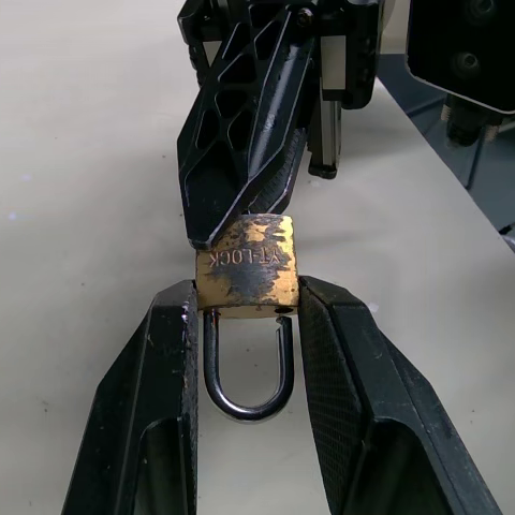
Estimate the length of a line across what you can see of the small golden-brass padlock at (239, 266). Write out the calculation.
Physical size ~ 2.3 cm
Edges: (196, 266), (296, 266)
Apparent size = 296 - 196 = 100 px
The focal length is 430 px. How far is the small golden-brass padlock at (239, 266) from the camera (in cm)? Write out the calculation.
Depth = focal length * physical size / apparent size = 430 * 2.3 / 100 = 9.9 cm
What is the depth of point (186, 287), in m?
0.097
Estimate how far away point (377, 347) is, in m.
0.068
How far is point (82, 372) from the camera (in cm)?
17.8
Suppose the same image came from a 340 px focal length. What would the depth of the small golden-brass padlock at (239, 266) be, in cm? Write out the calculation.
Depth = focal length * physical size / apparent size = 340 * 2.3 / 100 = 7.8 cm
